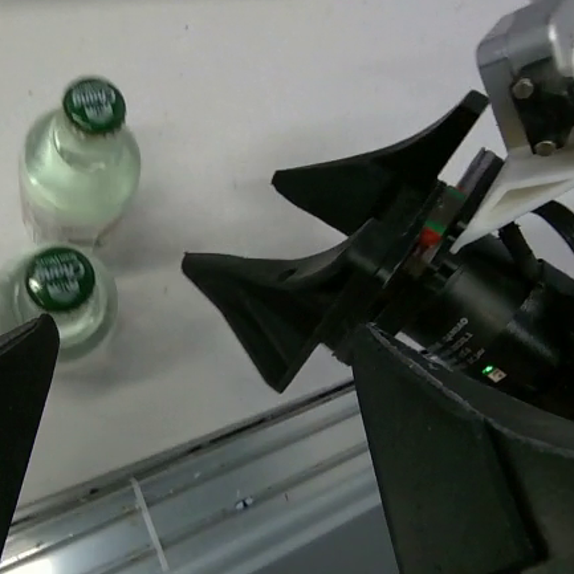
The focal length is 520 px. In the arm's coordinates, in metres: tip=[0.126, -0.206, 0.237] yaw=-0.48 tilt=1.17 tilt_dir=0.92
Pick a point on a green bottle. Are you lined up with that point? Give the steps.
Green bottle: at (80, 169)
Spot straight below the gripper: (92, 375)
Error right in the image ≈ -0.031 m
Error up in the image ≈ 0.091 m
Image right, in the arm's axes = (cos(yaw), sin(yaw)) = (cos(-0.48), sin(-0.48)) = (0.887, -0.462)
Image up, in the arm's axes = (-sin(yaw), cos(yaw)) = (0.462, 0.887)
Move = error right × image right + error up × image up = -0.031 × (0.887, -0.462) + 0.091 × (0.462, 0.887) = (0.015, 0.095) m
Target = tip + move = (0.126, -0.206) + (0.015, 0.095) = (0.141, -0.111) m
Length of the move = √(0.015² + 0.095²) = 0.096 m
Lined up (within 0.02 m)? 0.096 ≥ 0.02, so no
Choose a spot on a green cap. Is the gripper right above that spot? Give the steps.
Green cap: at (94, 104)
Spot straight below the gripper: (92, 375)
Error right in the image ≈ -0.029 m
Error up in the image ≈ 0.106 m
Image right, in the arm's axes = (cos(yaw), sin(yaw)) = (cos(-0.48), sin(-0.48)) = (0.887, -0.462)
Image up, in the arm's axes = (-sin(yaw), cos(yaw)) = (0.462, 0.887)
Move = error right × image right + error up × image up = -0.029 × (0.887, -0.462) + 0.106 × (0.462, 0.887) = (0.023, 0.107) m
Target = tip + move = (0.126, -0.206) + (0.023, 0.107) = (0.149, -0.099) m
Length of the move = √(0.023² + 0.107²) = 0.109 m
Lined up (within 0.02 m)? 0.109 ≥ 0.02, so no
